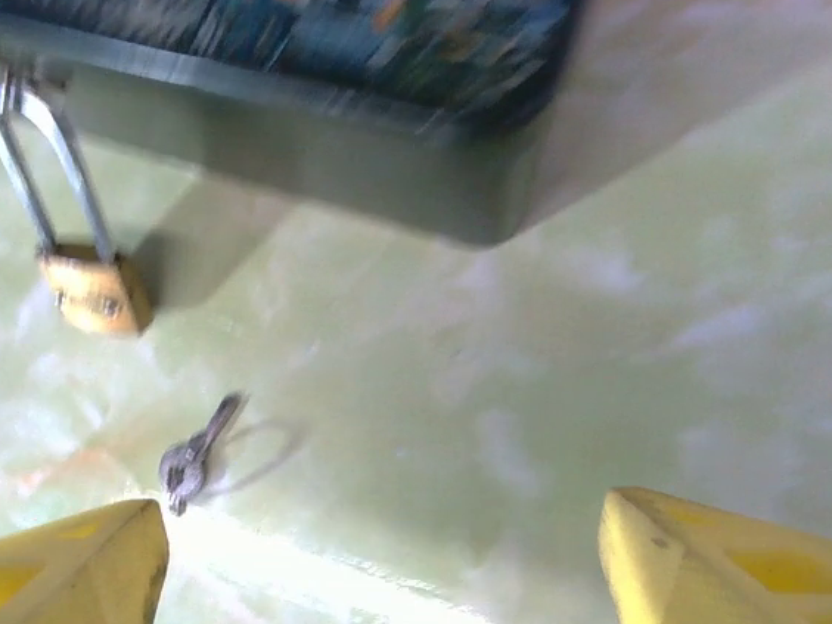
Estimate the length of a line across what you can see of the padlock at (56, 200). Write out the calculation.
Real size ≈ 7.4 cm
Opposite edges: (1, 84), (119, 333)
Apparent size = √((119 − 1)² + (333 − 84)²) = 276 px
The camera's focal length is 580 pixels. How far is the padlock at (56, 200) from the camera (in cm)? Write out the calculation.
Depth = focal length × real size / apparent size = 580 × 7.4 / 276 = 15.6 cm
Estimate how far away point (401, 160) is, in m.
0.101
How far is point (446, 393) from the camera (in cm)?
16.2
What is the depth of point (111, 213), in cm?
19.2
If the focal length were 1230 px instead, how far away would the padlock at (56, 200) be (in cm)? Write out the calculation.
Depth = focal length × real size / apparent size = 1230 × 7.4 / 276 = 33.0 cm
